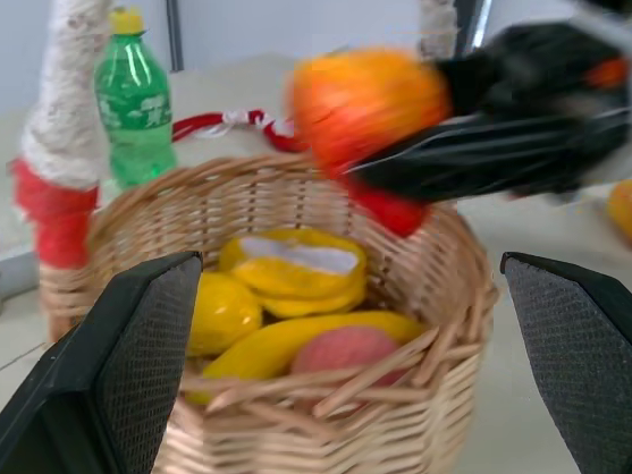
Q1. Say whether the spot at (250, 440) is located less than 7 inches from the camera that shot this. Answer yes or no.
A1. yes

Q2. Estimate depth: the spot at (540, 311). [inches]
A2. 3.5

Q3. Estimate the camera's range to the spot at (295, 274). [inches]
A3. 10.1

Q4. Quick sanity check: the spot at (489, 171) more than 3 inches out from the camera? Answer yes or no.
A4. yes

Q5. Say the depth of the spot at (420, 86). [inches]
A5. 5.9

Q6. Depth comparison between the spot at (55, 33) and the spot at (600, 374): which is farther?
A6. spot at (55, 33)

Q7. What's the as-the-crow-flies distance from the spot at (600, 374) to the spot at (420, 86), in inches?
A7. 4.3

